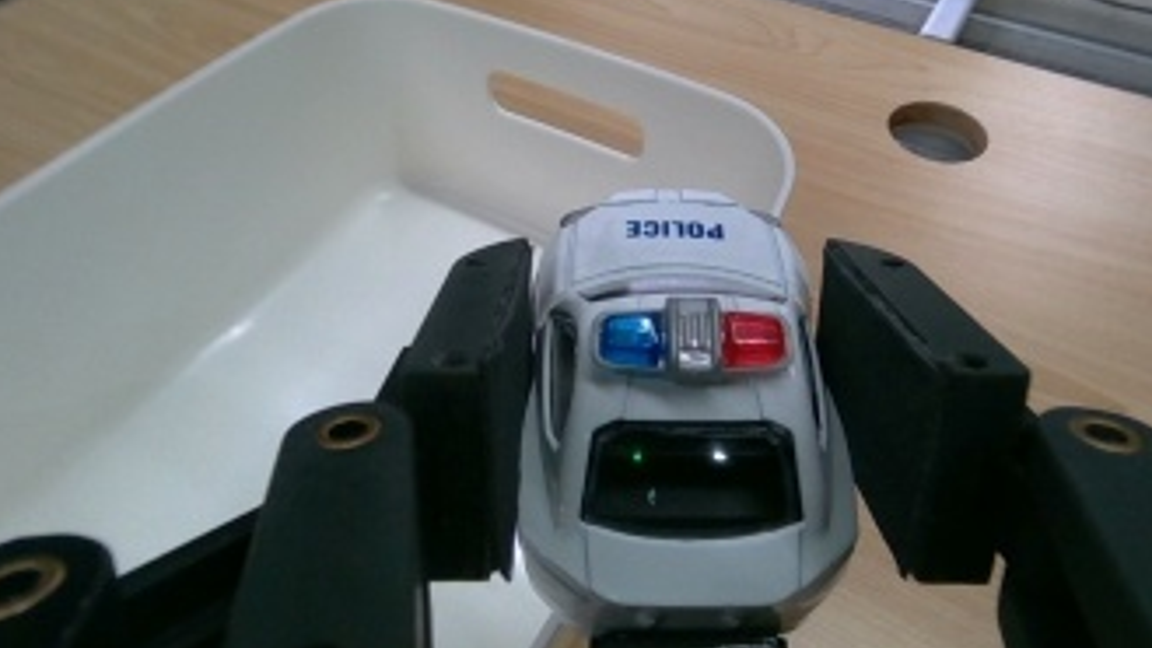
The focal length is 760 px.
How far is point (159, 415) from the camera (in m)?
0.274
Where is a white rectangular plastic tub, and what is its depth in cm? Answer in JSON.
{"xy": [176, 295], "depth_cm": 27.7}
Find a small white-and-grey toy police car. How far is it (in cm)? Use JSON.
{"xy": [688, 495], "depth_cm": 7.4}
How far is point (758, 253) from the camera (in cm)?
8.9
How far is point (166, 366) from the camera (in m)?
0.281
